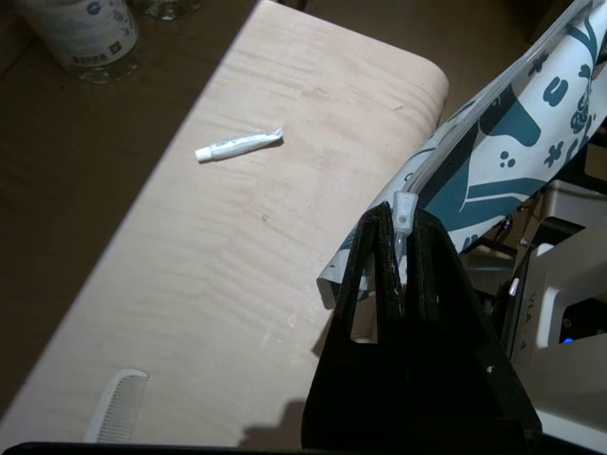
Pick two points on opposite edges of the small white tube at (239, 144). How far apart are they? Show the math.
Actual size ≈ 7.1 cm
Endpoints: (196, 156), (282, 133)
Apparent size = √((282 - 196)² + (156 - 133)²) = 89 px
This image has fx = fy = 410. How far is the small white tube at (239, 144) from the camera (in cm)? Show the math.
Distance = focal length × actual size / apparent size = 410 × 7.1 / 89 = 32.7 cm
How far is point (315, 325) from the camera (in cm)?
30.7
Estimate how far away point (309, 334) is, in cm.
30.4
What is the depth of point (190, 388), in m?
0.280
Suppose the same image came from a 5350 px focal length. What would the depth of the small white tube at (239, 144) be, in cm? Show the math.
Distance = focal length × actual size / apparent size = 5350 × 7.1 / 89 = 426.8 cm
